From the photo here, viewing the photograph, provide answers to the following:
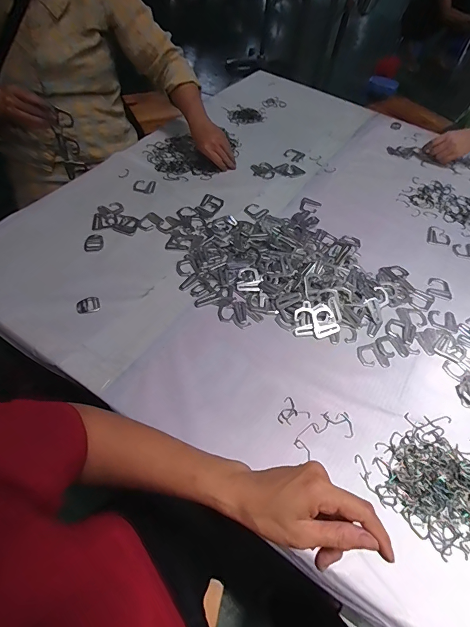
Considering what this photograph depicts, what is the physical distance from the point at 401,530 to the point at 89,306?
595mm

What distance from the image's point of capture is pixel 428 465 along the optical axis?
524mm

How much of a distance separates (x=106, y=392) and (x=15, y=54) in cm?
91.5

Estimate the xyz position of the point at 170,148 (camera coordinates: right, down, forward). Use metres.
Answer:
(-0.180, -0.463, 1.010)

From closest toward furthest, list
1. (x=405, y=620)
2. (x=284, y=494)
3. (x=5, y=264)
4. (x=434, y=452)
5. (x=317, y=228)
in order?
(x=284, y=494) < (x=405, y=620) < (x=434, y=452) < (x=5, y=264) < (x=317, y=228)

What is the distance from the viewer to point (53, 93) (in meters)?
0.869

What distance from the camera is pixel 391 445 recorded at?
0.542 m

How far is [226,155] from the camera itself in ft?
3.080

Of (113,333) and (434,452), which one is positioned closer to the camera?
(434,452)

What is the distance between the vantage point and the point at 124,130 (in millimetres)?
1084

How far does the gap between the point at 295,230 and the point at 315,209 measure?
12.3 centimetres

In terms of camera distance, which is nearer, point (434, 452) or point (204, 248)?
point (434, 452)

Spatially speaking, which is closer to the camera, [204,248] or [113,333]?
[113,333]

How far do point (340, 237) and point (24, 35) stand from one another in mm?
911

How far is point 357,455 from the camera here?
20.94 inches

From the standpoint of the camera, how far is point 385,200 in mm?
923

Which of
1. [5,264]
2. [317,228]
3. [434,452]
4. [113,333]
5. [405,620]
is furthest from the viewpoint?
[317,228]

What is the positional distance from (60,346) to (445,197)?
98.5 cm

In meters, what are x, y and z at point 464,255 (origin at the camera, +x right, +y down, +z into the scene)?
(0.524, -0.132, 0.821)

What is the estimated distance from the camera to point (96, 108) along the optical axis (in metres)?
0.947

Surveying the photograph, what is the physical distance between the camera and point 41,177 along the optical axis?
985mm

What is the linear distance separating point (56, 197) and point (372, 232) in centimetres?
73.4

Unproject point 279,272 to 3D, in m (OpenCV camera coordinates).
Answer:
(0.087, -0.079, 0.704)
